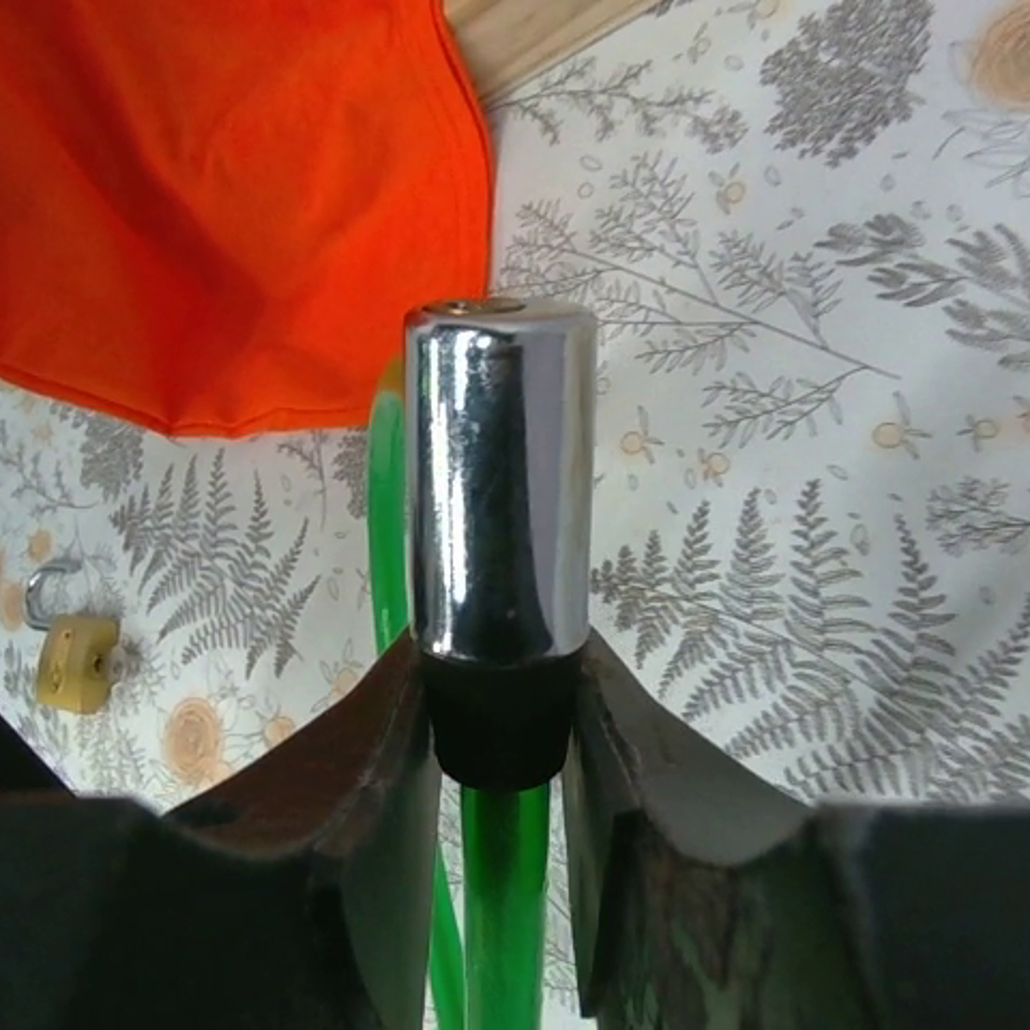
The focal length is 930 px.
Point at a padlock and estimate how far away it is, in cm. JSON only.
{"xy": [80, 674], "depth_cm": 45.9}
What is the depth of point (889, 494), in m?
0.288
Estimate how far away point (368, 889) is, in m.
0.074
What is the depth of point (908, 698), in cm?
27.6
